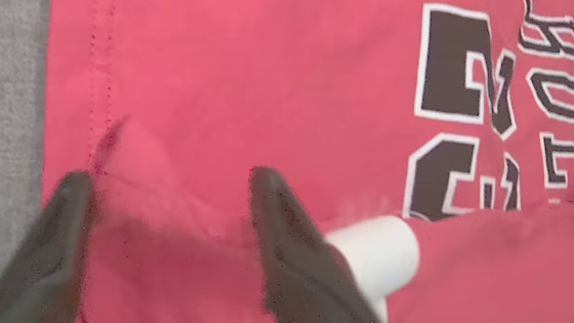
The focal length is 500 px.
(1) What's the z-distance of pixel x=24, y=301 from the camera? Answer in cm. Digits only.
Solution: 6.8
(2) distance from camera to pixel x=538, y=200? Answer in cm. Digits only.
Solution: 25.8
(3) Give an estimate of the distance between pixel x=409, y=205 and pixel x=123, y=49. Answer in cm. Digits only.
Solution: 12.4
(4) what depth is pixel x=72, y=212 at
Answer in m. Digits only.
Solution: 0.086
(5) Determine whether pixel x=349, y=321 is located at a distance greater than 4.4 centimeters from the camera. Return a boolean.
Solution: true
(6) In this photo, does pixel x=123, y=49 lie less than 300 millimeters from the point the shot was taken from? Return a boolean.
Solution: true
